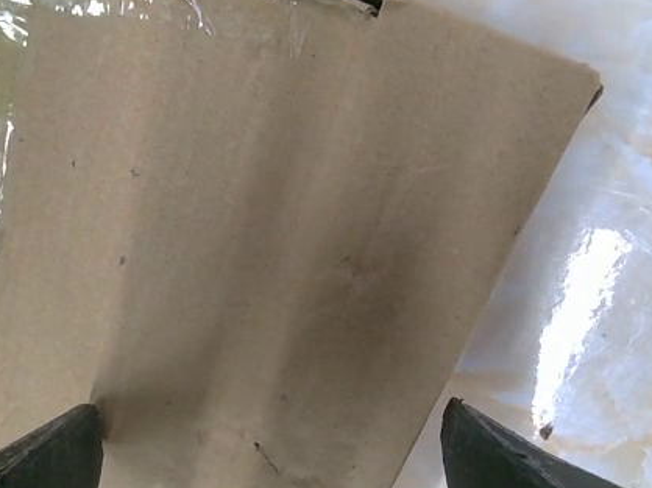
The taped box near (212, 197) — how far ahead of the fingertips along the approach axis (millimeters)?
Still 21mm.
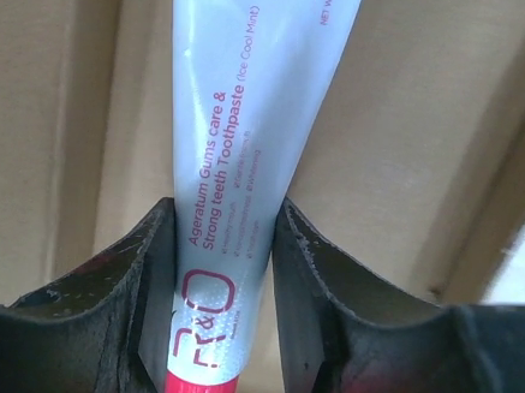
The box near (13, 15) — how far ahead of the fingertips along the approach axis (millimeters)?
Still 40mm.
